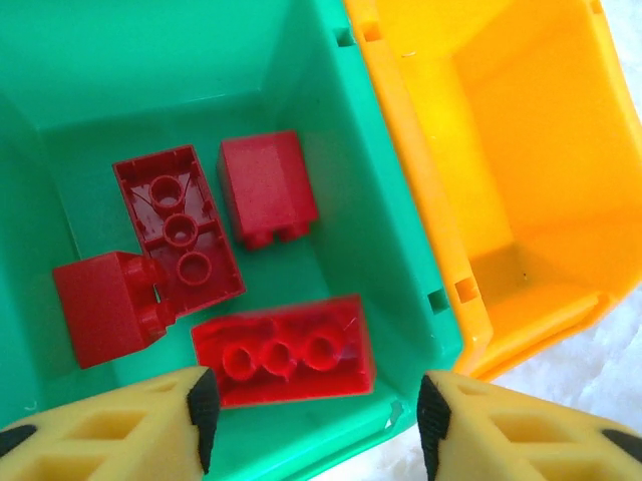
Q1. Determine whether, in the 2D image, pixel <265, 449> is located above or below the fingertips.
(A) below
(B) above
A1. A

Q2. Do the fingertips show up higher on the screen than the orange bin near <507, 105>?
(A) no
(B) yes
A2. A

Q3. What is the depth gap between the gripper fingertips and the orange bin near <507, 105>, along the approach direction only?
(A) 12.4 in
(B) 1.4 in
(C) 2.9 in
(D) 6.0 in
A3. D

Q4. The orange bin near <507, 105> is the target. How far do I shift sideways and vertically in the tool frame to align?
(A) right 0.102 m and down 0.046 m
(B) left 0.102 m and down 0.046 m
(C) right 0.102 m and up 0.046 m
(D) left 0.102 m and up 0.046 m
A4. C

